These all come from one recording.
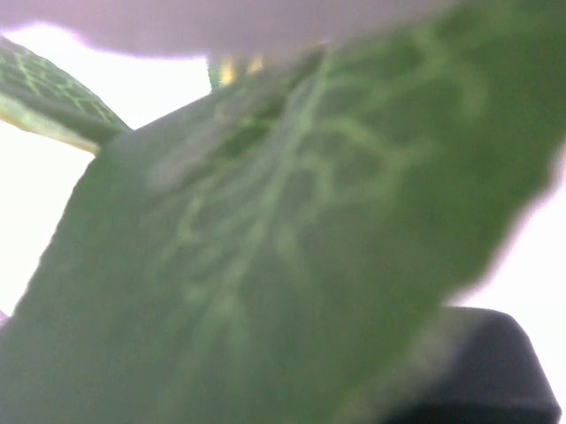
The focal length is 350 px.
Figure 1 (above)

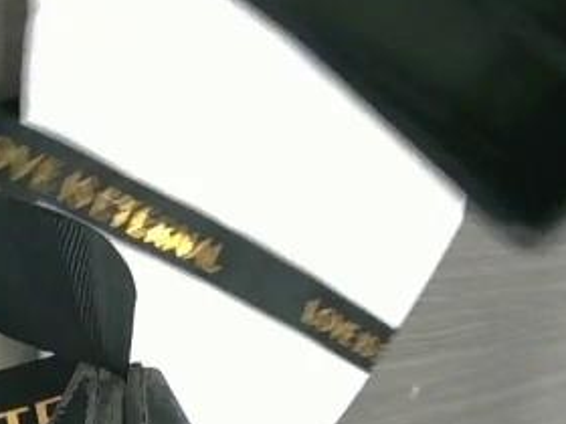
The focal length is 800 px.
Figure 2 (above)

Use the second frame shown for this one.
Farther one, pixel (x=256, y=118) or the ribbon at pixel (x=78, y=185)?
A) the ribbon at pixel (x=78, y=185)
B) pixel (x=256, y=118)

B

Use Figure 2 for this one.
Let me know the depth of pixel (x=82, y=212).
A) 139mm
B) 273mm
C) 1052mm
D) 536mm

B

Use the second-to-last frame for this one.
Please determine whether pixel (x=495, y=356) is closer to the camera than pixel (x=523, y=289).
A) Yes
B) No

A

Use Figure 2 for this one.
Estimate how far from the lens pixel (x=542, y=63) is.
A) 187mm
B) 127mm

B

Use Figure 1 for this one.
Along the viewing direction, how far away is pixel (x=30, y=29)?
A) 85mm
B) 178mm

B

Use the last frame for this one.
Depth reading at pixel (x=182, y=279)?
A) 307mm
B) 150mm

A

